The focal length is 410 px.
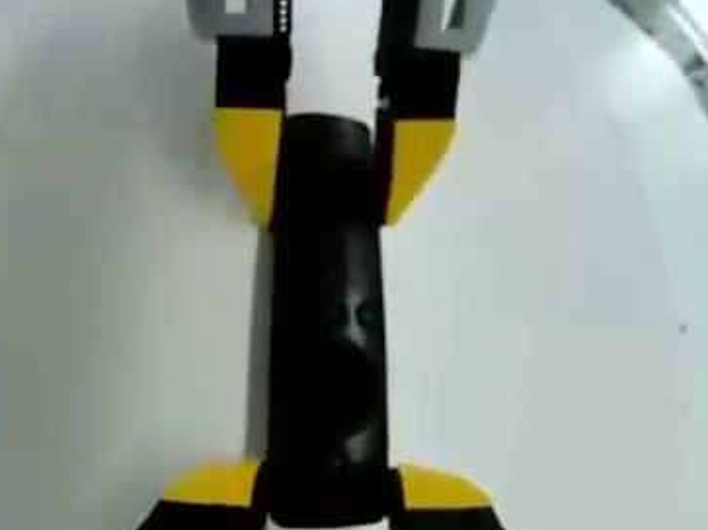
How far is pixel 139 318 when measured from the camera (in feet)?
0.46

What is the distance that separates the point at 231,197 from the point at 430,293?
3.93 inches

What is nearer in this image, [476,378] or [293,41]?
[476,378]

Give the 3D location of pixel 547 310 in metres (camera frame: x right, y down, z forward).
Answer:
(0.111, 0.026, 0.218)

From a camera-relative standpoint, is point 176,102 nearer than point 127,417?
No

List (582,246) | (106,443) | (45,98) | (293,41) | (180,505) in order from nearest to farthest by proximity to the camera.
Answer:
(180,505), (106,443), (45,98), (293,41), (582,246)

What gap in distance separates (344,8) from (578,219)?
0.22 metres

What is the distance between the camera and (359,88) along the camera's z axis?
0.720ft

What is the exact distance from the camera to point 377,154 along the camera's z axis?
15.7cm

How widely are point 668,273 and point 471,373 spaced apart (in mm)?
259

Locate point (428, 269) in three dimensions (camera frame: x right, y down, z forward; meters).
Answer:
(0.035, 0.002, 0.195)

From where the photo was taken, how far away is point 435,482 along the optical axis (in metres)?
0.09

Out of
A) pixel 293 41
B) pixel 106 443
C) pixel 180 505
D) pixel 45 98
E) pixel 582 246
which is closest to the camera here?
pixel 180 505

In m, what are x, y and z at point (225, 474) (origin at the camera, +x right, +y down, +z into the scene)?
(-0.033, 0.056, 0.096)

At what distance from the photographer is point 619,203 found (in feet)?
0.95

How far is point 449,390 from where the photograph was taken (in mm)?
179

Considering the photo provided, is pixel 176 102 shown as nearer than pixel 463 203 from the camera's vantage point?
Yes

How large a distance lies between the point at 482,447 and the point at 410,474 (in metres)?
0.09

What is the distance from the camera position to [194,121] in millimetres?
174

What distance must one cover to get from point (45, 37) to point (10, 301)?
0.15 m

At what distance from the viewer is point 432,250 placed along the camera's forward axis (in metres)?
0.20

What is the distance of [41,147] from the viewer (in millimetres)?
142

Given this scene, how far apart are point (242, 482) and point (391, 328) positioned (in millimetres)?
100
